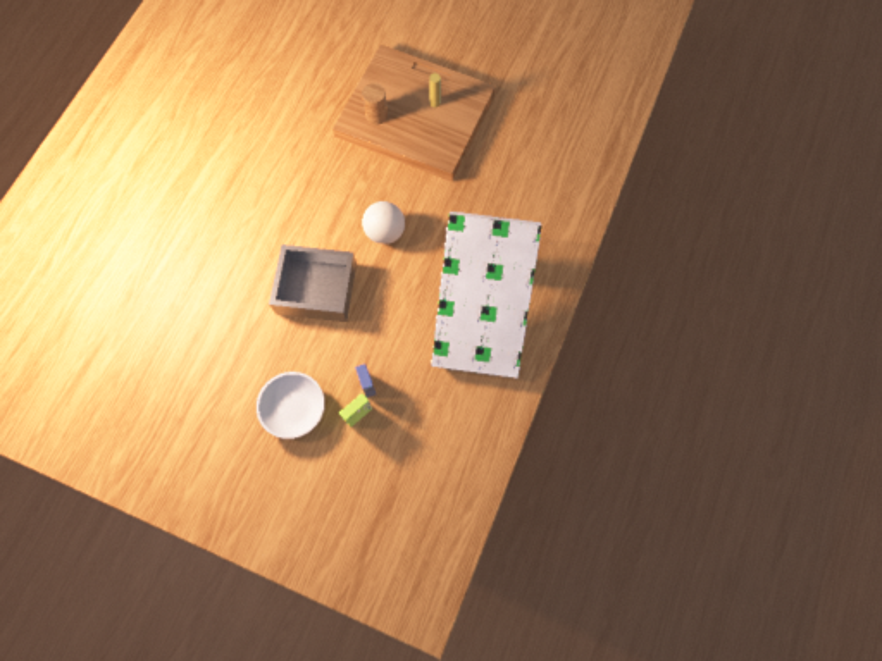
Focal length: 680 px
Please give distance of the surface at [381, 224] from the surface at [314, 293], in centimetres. about 15.1 cm
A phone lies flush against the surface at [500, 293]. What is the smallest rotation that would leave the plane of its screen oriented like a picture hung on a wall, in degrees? about 54 degrees
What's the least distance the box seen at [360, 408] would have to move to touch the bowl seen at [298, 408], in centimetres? about 2.9 cm
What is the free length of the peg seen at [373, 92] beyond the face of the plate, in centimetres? about 5.9 cm
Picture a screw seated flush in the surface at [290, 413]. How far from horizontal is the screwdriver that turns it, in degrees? about 89 degrees
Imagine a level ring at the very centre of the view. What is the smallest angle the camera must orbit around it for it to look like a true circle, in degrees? about 19 degrees
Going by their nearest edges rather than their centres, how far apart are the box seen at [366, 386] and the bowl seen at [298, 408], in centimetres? about 5.7 cm
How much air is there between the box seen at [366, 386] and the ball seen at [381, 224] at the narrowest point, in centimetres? about 20.3 cm
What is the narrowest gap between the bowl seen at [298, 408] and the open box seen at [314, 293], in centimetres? about 9.5 cm
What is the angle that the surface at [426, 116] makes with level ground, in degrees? about 1 degree
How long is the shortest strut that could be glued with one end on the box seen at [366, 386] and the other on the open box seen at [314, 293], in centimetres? about 8.9 cm
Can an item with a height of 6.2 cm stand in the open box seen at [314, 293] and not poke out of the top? no
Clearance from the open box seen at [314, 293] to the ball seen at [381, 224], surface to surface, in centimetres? about 3.8 cm
